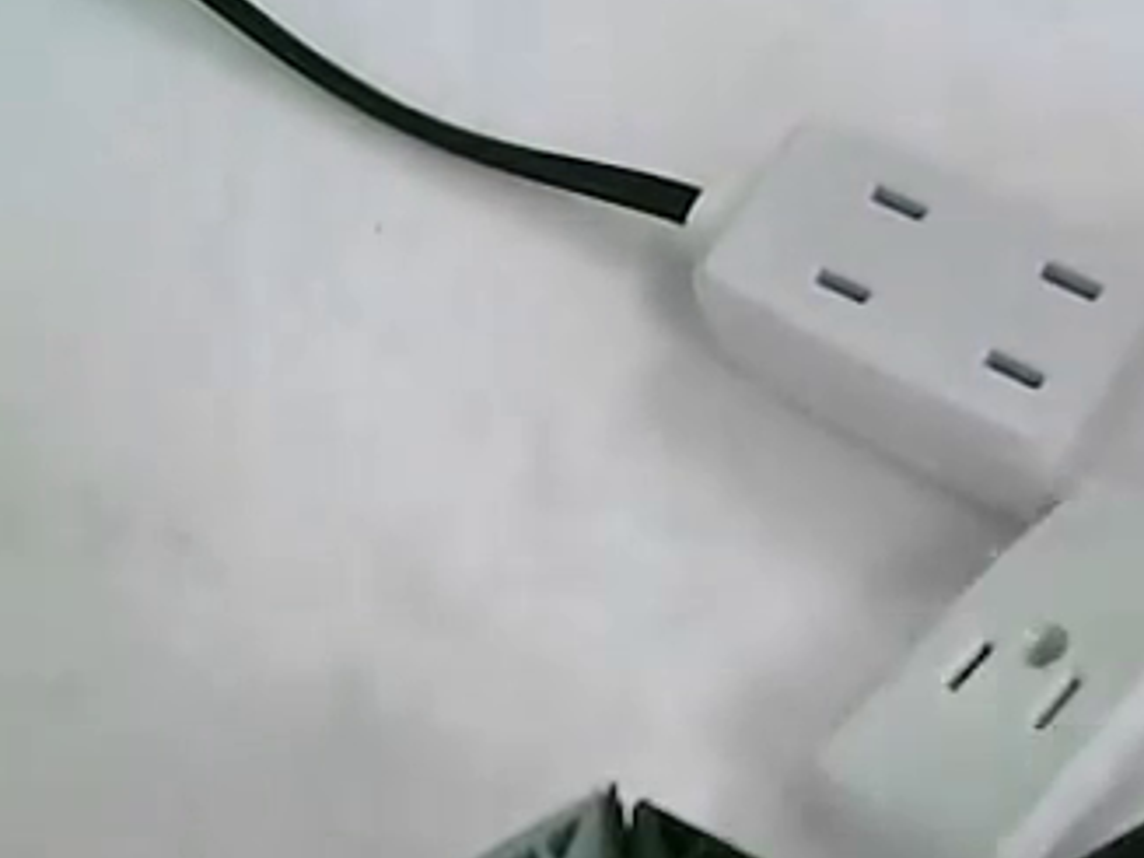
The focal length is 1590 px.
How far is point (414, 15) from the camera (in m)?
0.189
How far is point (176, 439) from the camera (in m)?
0.179
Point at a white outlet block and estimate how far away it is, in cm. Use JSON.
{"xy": [921, 309], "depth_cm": 15.5}
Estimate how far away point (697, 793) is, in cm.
16.1
